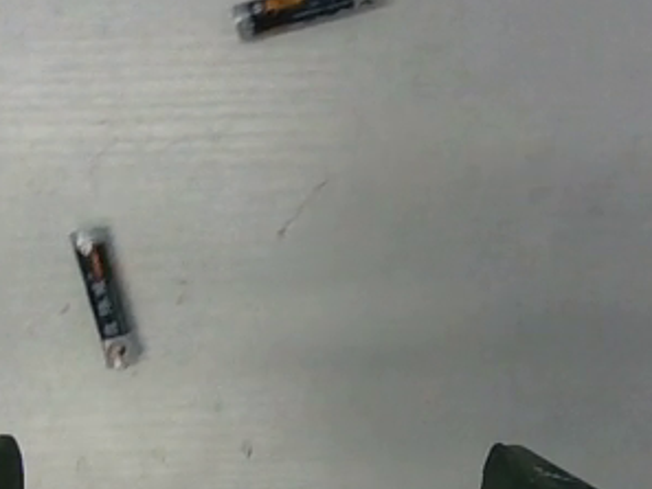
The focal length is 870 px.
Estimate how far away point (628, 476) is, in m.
0.265
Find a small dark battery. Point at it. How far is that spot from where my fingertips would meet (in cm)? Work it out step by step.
Where the fingertips would meet: at (248, 457), depth ≈ 14.9 cm
Small dark battery: at (91, 242), depth ≈ 25.6 cm
Forward = object depth - fingertip depth = 25.6 - 14.9 = 10.7 cm
Right of the fingertips ≈ -4.9 cm
Down from the fingertips ≈ -5.0 cm
Distance = √(forward² + right² + down²) = √(10.7² + (-4.9)² + (-5.0)²) = 12.8 cm
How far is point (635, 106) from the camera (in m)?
0.242
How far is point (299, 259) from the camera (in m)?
0.258
